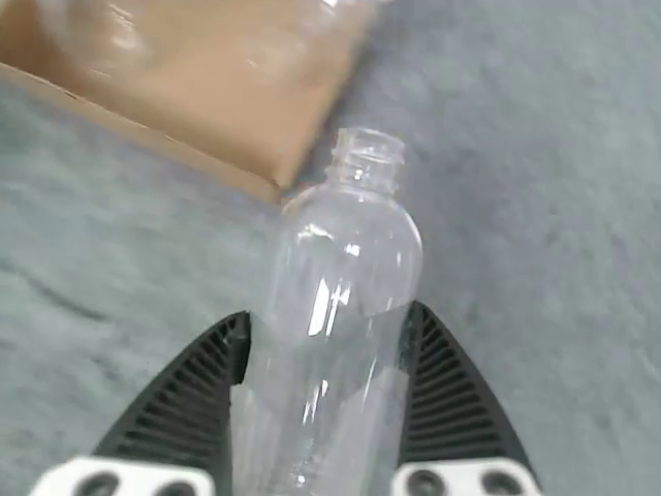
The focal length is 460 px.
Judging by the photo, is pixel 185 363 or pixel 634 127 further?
pixel 634 127

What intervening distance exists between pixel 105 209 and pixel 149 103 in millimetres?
69

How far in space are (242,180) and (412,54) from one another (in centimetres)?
14.2

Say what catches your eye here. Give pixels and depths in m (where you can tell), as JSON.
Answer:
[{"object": "cardboard box", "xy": [197, 93], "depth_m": 0.286}, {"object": "clear bottle", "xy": [347, 280]}]

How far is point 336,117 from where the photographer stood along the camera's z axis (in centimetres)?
29.1

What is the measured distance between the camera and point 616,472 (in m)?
0.296

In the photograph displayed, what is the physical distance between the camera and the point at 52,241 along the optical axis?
257 mm

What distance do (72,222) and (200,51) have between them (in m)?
0.127

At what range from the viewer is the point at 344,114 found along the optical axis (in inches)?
11.49

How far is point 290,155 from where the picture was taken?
27.4cm

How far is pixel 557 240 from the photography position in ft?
0.994

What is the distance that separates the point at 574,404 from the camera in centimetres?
29.5

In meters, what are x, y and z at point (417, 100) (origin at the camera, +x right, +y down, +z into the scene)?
(0.050, -0.095, 0.300)

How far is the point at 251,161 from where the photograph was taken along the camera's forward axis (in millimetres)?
288

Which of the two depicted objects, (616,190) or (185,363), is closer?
(185,363)

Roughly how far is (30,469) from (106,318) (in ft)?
0.280

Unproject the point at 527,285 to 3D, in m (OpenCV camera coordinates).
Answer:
(0.119, 0.023, 0.297)
